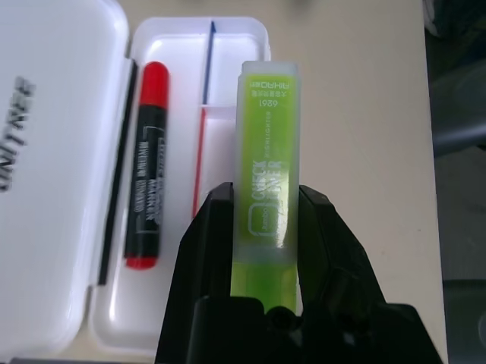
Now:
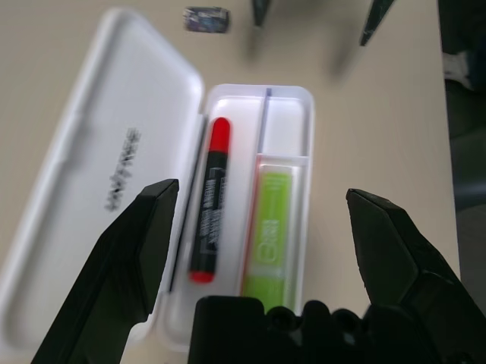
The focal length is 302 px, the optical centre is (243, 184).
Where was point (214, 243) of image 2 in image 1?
[154, 220]
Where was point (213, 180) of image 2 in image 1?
[146, 143]
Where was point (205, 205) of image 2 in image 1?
[139, 174]
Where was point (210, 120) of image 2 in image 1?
[141, 65]
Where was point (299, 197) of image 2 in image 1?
hidden
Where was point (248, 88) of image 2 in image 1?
[187, 22]
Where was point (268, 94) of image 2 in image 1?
[213, 30]
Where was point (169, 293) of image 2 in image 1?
[101, 285]
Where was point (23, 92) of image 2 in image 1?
out of view
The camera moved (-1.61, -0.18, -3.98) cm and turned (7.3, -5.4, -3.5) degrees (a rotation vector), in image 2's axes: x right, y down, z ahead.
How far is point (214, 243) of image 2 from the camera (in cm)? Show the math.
Same point in image 1: (154, 220)
Lens distortion: small
With the camera's turn undone = (154, 220) rotated by (-7.3, 5.4, 3.5) degrees = (179, 254)
Shift in x = 179 - 214 = -35 px
Pixels from centre = 179 - 243 = -64 px
Depth = (focal length * move right - pixels from centre * move ahead) / shift = (302 * (-1.61) - (-64) * (-3.98)) / (-35) = (-486.22 - 254.72) / (-35) = -740.94 / (-35) = 21.2 cm
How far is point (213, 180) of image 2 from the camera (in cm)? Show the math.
Same point in image 1: (146, 143)
Lens distortion: small
With the camera's turn undone = (146, 143) rotated by (-7.3, 5.4, 3.5) degrees = (179, 177)
Shift in x = 179 - 213 = -34 px
Pixels from centre = 179 - 243 = -64 px
Depth = (focal length * move right - pixels from centre * move ahead) / shift = (302 * (-1.61) - (-64) * (-3.98)) / (-34) = (-486.22 - 254.72) / (-34) = -740.94 / (-34) = 21.8 cm
